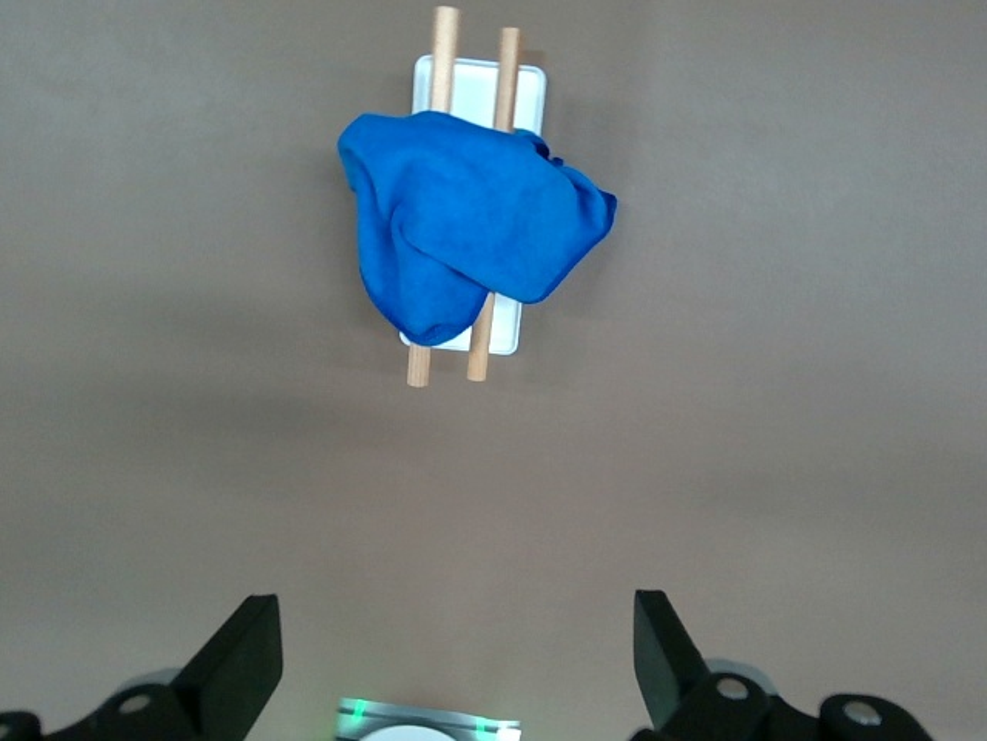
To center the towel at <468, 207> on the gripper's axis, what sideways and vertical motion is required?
left: 0.9 centimetres; up: 15.0 centimetres
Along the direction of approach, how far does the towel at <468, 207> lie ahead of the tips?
23.0 centimetres
